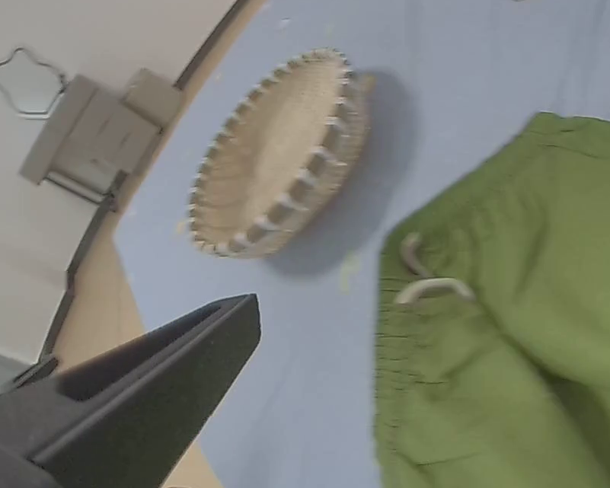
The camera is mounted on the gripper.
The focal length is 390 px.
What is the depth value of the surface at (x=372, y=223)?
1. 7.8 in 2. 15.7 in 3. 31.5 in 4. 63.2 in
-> 2
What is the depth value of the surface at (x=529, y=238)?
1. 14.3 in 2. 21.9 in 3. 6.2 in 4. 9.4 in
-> 4
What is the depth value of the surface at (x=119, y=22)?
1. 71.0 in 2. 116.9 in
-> 2
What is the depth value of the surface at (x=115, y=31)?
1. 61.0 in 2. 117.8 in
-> 2
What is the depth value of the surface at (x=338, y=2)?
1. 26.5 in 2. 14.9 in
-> 1
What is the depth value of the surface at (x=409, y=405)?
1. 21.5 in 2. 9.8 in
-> 2
